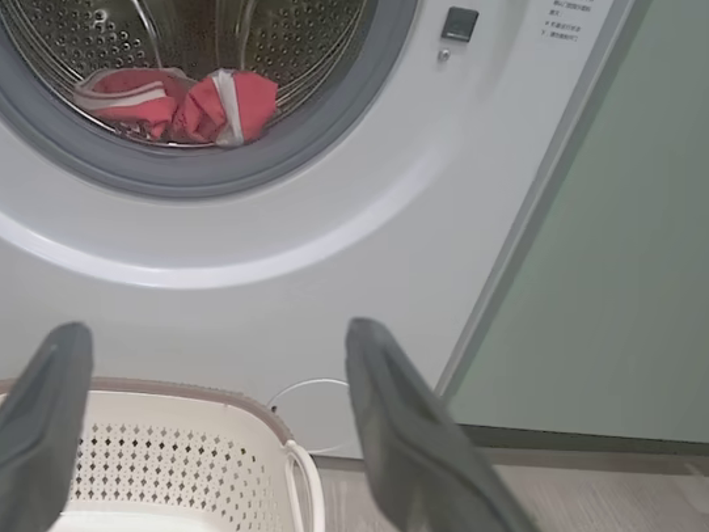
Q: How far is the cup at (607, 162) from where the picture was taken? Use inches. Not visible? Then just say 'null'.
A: null
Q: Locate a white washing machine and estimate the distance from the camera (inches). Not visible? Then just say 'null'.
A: (185, 254), 22.7 in
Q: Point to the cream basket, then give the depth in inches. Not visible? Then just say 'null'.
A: (199, 451), 24.3 in
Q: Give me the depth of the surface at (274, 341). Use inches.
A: Approximately 24.8 in
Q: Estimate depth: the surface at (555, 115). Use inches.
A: Approximately 21.8 in
